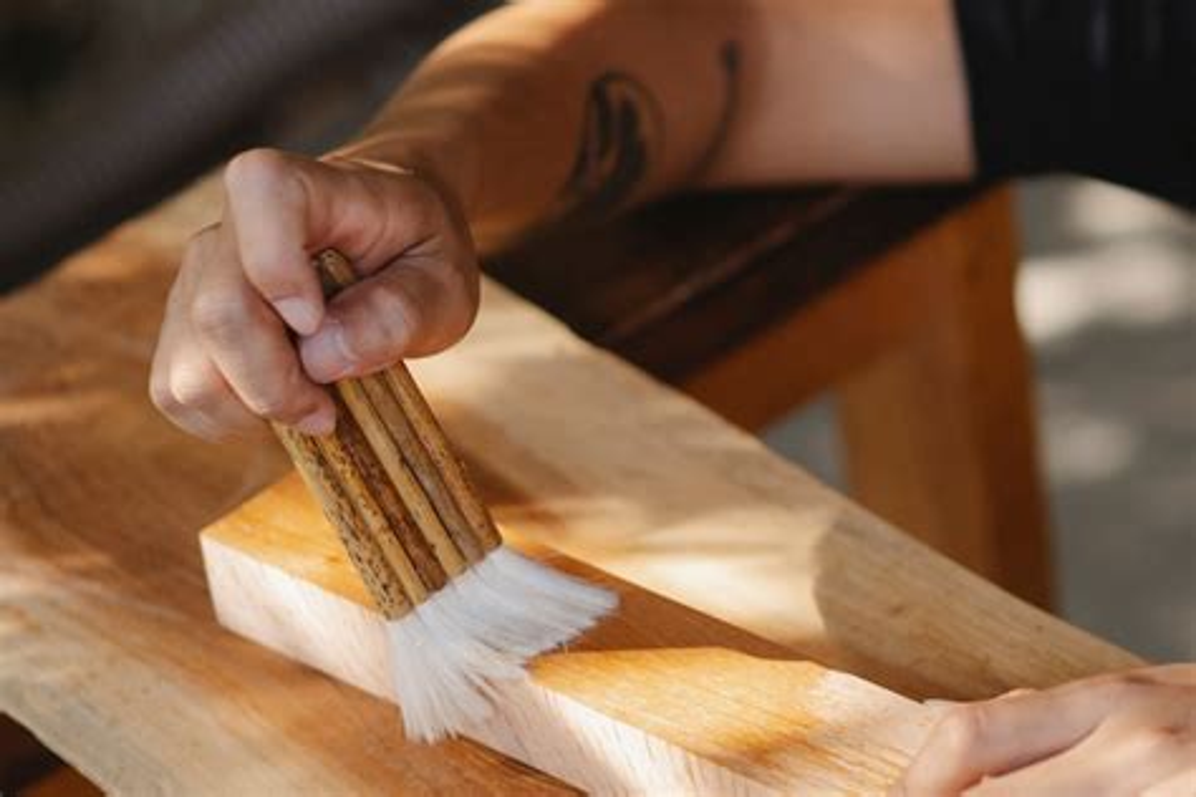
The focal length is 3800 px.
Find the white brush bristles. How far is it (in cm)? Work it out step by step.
Pixel: (483, 639)
Opposite edges: (399, 699), (568, 576)
Span in the image = √((568 − 399)² + (699 − 576)²) = 209 px
Physical span ≈ 6.3 cm
Depth = focal length × physical span / span in the image = 3800 × 6.3 / 209 = 114.5 cm
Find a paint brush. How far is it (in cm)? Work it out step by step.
Pixel: (432, 548)
Opposite edges: (316, 261), (498, 694)
Span in the image = √((498 − 316)² + (694 − 261)²) = 470 px
Physical span ≈ 14.2 cm
Depth = focal length × physical span / span in the image = 3800 × 14.2 / 470 = 114.8 cm
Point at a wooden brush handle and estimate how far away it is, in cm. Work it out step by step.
Pixel: (392, 480)
Opposite edges: (316, 255), (432, 591)
Span in the image = √((432 − 316)² + (591 − 255)²) = 355 px
Physical span ≈ 10.7 cm
Depth = focal length × physical span / span in the image = 3800 × 10.7 / 355 = 114.5 cm
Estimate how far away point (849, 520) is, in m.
1.209
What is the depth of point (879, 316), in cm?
155.9
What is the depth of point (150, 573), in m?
1.249
